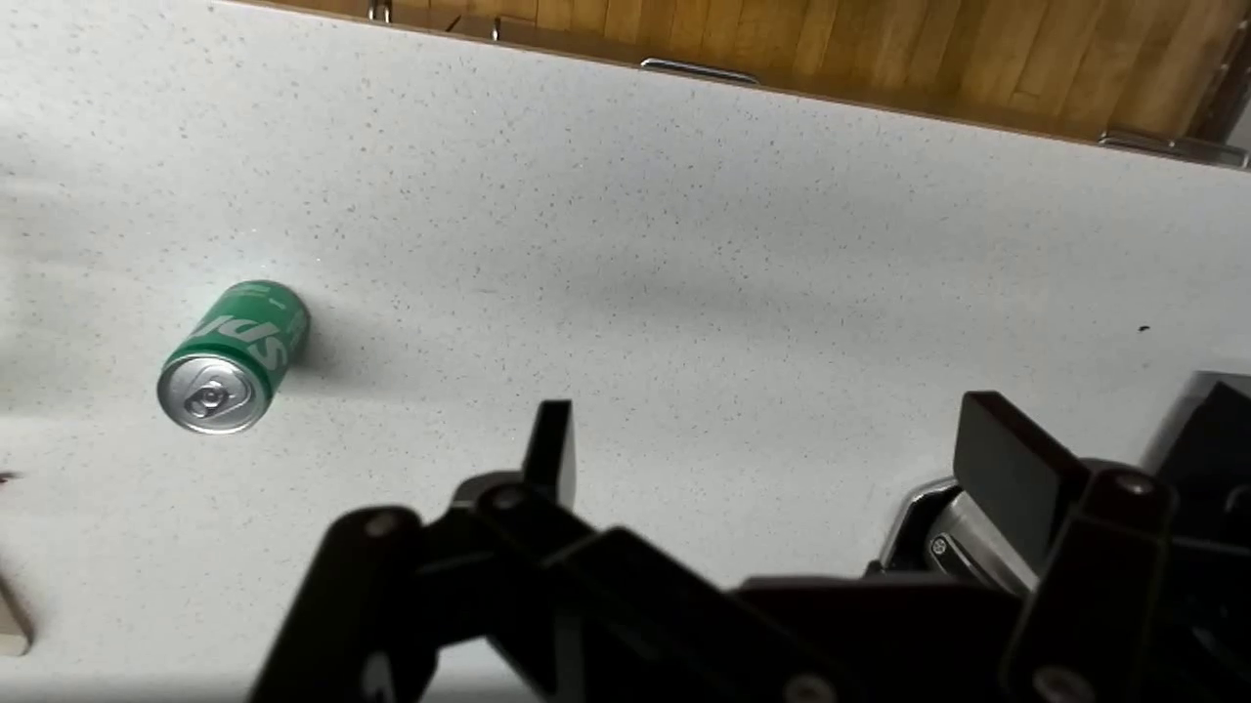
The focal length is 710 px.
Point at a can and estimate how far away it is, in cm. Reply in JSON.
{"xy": [223, 369], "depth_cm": 38.9}
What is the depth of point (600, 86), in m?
0.45
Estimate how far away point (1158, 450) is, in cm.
68.7
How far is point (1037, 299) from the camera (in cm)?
58.3
